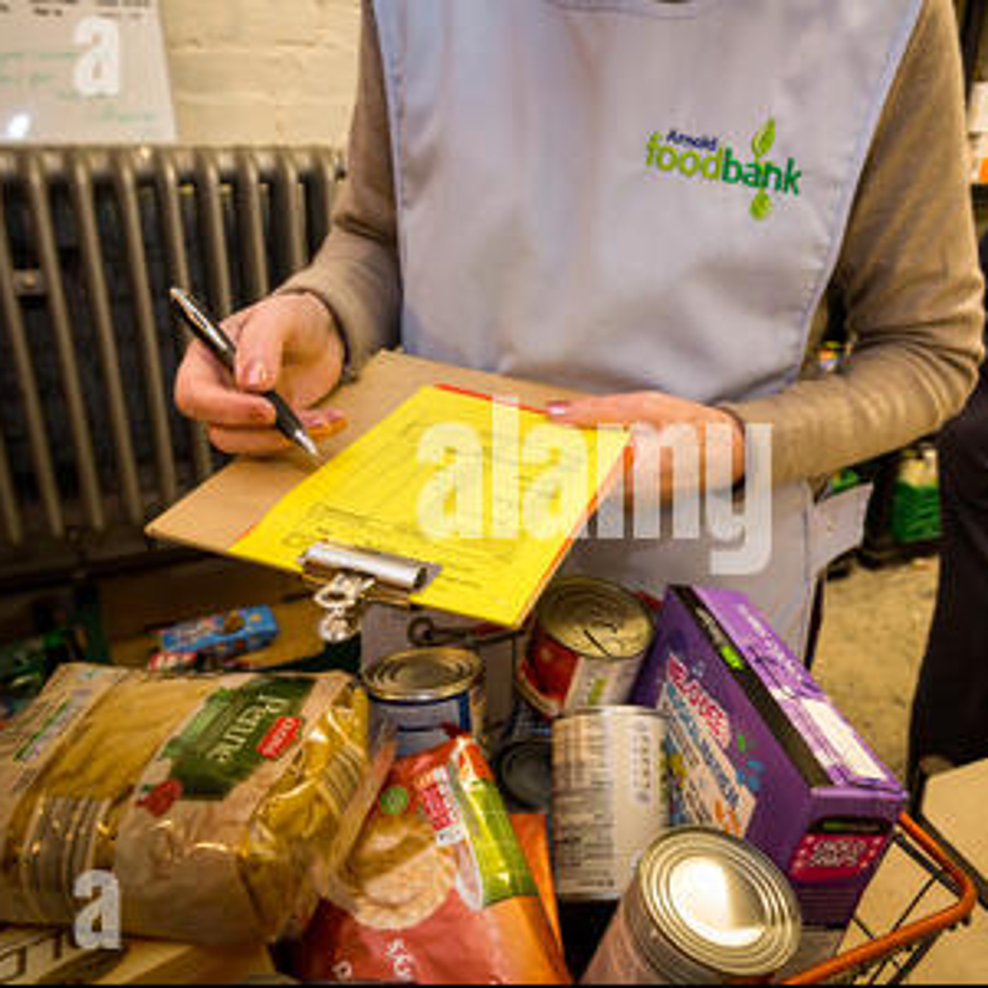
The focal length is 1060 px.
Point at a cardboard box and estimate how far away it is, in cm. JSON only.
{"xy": [766, 750], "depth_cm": 53.4}
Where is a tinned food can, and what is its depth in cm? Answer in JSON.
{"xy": [700, 917], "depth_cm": 46.3}
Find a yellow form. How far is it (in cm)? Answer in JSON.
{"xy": [454, 500], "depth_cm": 63.8}
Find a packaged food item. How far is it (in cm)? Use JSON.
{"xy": [165, 802], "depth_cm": 48.2}
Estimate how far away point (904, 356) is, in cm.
79.9
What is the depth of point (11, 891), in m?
0.465
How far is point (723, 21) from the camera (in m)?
0.699
